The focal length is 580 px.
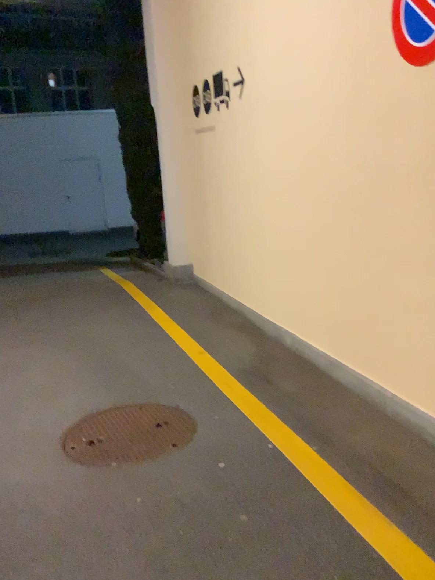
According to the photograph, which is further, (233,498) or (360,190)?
(360,190)

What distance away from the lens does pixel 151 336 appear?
195 inches

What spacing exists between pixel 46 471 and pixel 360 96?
100 inches

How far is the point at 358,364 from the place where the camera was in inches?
142

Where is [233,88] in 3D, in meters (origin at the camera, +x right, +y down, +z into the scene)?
(0.14, -1.71, 4.99)

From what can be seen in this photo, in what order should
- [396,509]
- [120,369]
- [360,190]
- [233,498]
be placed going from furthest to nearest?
[120,369]
[360,190]
[233,498]
[396,509]

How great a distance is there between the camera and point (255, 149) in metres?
4.70

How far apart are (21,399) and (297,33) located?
9.75 ft

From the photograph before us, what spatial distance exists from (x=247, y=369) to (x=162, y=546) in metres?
1.93

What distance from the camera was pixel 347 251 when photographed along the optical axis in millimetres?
3530

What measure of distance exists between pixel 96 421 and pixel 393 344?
177cm

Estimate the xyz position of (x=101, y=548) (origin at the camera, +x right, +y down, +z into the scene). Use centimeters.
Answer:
(-46, 102, 226)

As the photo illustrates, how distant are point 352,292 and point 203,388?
1146mm

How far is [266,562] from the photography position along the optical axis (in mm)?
2120

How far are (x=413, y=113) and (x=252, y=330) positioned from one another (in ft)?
8.46

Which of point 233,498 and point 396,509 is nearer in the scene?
point 396,509

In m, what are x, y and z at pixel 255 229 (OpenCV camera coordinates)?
(0.32, -0.51, 4.92)

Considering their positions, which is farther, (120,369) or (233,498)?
(120,369)

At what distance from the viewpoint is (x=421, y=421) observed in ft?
9.89

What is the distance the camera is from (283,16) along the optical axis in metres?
3.92

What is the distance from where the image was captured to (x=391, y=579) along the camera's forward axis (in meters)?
2.00

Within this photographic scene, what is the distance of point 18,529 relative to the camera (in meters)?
2.42

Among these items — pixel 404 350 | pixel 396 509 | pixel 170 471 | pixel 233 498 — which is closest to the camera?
pixel 396 509
